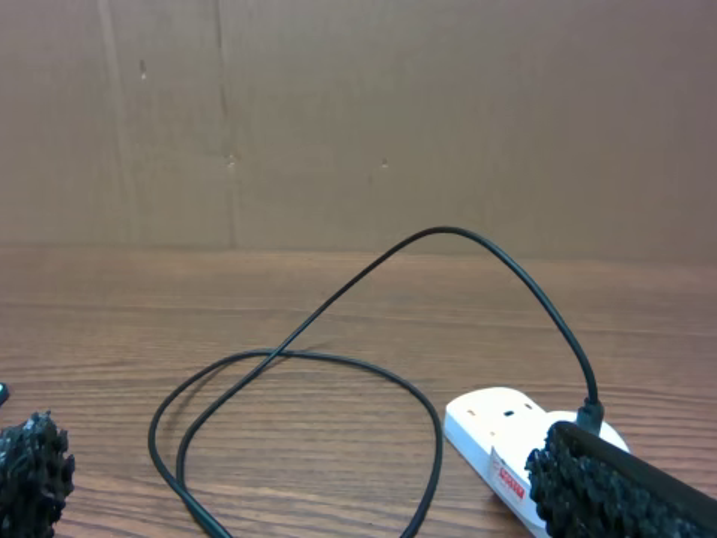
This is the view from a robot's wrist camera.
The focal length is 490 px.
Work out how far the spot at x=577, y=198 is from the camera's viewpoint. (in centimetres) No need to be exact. Approximately 60 cm.
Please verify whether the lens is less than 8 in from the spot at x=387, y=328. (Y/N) N.
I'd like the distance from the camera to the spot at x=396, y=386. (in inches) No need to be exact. Depth: 16 in.
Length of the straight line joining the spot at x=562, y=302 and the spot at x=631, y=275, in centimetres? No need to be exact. Close to 12 cm.
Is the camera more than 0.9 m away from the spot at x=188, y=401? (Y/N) N.
